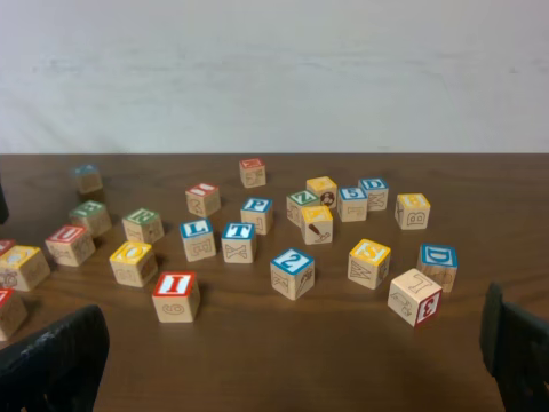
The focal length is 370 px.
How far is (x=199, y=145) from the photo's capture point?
0.634 m

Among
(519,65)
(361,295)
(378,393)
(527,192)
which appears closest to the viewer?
(378,393)

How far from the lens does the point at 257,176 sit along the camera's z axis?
522 millimetres

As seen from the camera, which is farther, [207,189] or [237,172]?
[237,172]

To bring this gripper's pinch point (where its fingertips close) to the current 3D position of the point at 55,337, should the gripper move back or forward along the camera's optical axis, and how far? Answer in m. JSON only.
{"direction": "back", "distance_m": 0.018}

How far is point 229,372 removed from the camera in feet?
0.914

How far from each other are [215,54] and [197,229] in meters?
0.303

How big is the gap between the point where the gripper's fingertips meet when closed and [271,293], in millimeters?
256

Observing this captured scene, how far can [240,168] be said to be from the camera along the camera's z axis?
579 millimetres

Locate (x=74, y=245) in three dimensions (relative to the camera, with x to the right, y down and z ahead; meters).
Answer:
(-0.201, 0.040, 0.383)

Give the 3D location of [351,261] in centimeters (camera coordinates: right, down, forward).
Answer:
(7.3, 5.2, 34.6)

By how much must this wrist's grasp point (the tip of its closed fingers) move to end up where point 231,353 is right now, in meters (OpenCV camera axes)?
(-0.038, 0.081, 0.199)

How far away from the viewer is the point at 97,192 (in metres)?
0.532

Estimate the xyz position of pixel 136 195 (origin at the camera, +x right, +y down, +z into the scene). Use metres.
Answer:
(-0.190, -0.015, 0.521)

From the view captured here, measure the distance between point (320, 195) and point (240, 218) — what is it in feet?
0.335

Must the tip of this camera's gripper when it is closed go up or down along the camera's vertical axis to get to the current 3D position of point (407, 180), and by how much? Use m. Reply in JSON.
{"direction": "up", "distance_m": 0.072}

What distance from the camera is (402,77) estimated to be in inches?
21.66

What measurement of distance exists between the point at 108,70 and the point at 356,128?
39.9 centimetres

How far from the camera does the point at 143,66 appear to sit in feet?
1.886

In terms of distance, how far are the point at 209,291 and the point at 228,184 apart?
0.214 m

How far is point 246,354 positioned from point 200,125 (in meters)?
0.419

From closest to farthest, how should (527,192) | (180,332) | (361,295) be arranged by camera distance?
(180,332) < (361,295) < (527,192)

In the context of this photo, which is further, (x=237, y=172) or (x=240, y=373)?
(x=237, y=172)

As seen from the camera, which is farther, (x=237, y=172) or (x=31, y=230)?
(x=237, y=172)

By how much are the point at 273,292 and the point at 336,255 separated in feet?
0.274

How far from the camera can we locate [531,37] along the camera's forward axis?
1.666 ft

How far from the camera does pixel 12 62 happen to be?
1.935ft
